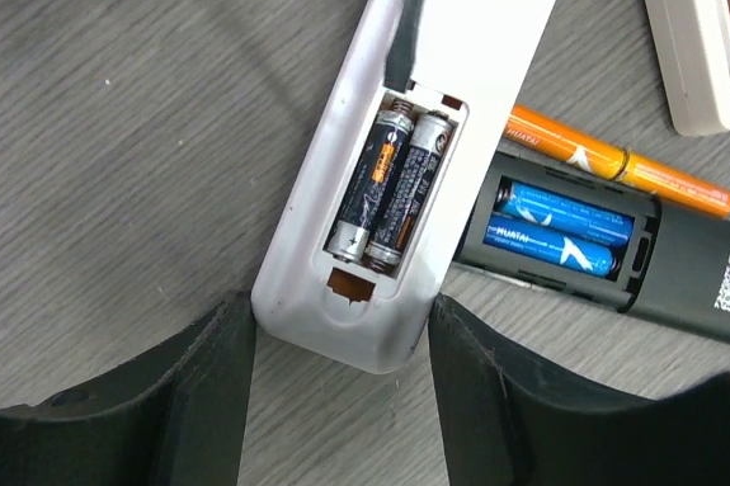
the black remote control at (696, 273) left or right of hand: right
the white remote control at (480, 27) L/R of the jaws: right
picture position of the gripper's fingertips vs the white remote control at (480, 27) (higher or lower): lower
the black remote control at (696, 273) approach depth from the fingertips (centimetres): 1.1
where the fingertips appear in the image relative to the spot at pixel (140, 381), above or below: above
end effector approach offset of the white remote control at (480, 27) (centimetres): 4.6
